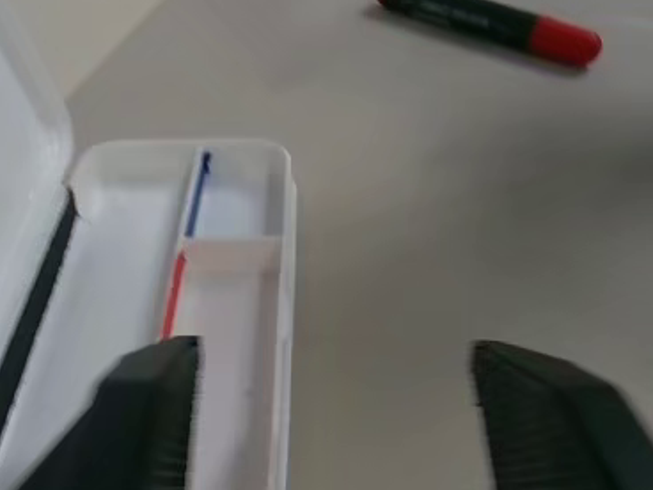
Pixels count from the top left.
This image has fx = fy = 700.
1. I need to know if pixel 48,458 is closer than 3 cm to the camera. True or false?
False
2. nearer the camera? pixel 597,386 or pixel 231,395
Pixel 597,386 is closer.
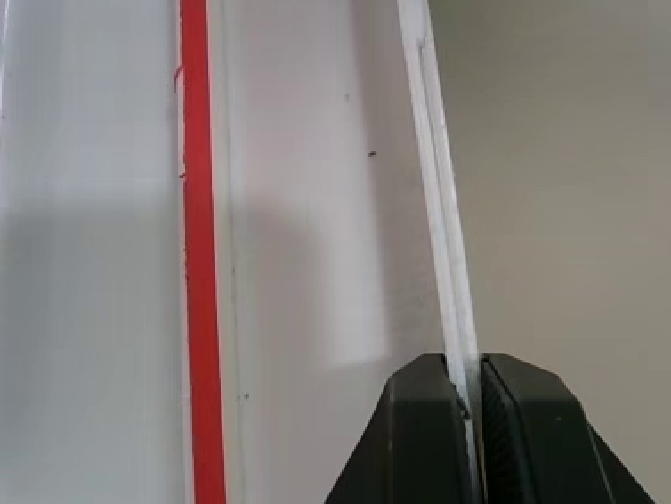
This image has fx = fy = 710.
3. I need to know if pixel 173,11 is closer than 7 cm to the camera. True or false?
False
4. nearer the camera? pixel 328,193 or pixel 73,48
Pixel 328,193 is closer.
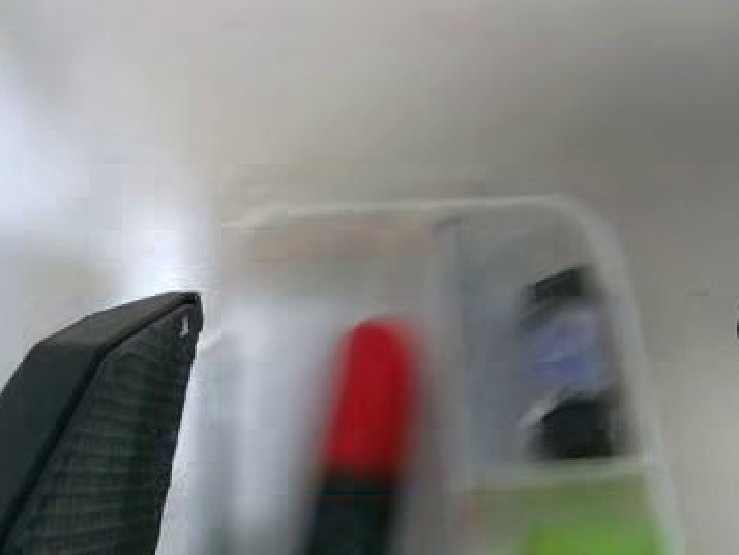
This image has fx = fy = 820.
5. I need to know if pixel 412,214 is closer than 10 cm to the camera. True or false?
False
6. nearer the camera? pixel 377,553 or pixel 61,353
Pixel 61,353 is closer.
